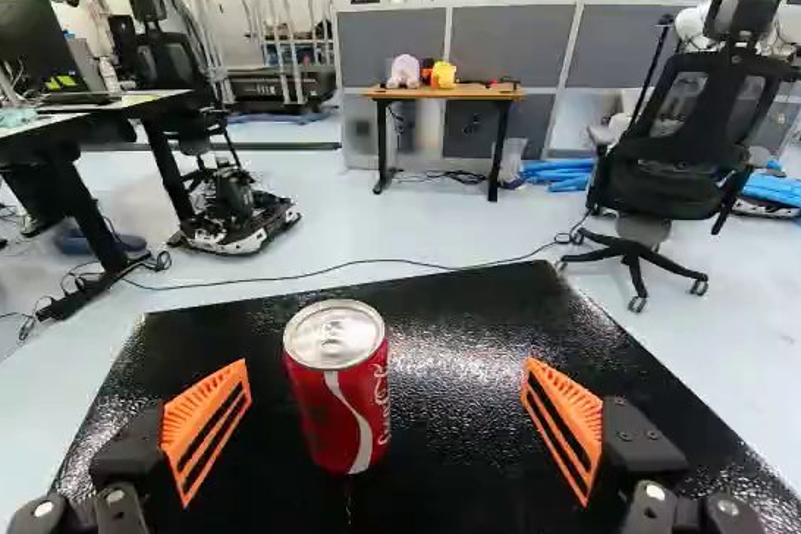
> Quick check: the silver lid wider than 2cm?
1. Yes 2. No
1. Yes
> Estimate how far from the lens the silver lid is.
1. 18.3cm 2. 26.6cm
1. 18.3cm
